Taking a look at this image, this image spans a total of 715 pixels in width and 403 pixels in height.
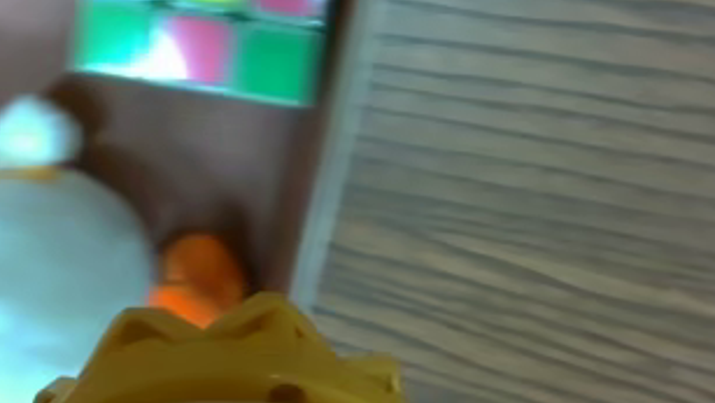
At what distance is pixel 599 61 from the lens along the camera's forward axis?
249 millimetres

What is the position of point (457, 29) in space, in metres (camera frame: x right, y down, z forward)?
(0.029, -0.052, 0.240)

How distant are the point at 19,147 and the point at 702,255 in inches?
8.56

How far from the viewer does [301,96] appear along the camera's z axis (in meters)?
0.18

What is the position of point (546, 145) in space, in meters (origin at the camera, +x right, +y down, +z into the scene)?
(0.058, -0.018, 0.253)

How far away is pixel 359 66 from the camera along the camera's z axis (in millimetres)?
153

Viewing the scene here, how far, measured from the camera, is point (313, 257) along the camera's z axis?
0.526ft

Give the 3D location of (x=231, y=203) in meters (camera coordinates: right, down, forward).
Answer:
(-0.041, 0.001, 0.243)

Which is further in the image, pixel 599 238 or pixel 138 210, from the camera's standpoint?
pixel 599 238

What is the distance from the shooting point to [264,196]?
0.24 m

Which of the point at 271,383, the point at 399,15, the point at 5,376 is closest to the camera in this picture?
the point at 271,383

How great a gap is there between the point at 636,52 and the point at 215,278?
14.6cm

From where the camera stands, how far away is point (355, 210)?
9.80 inches

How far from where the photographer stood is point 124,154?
0.23 metres

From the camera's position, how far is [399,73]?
24.0 cm

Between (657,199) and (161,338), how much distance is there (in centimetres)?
21.5

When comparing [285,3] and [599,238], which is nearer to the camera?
[285,3]

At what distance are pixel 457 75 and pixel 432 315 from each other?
0.261 ft

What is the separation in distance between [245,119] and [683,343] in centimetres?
16.6

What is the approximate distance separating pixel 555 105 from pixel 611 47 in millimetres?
23

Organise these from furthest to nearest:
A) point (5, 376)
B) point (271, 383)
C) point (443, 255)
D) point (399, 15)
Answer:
1. point (443, 255)
2. point (399, 15)
3. point (5, 376)
4. point (271, 383)

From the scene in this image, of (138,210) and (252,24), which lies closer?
(252,24)

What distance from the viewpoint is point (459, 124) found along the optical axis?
247 millimetres
